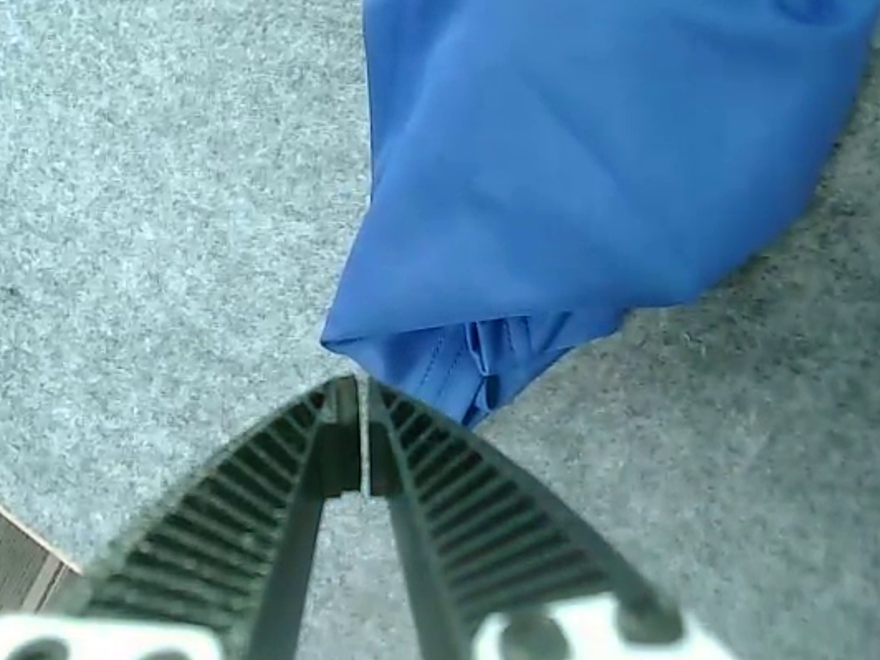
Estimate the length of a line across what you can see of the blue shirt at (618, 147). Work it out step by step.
Physical size ≈ 13.2 cm
Edge pixels: (371, 116), (819, 173)
Size in the image = √((819 - 371)² + (173 - 116)²) = 452 px
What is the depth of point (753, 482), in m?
0.23
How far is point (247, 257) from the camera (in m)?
0.28
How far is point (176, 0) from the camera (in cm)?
29.6
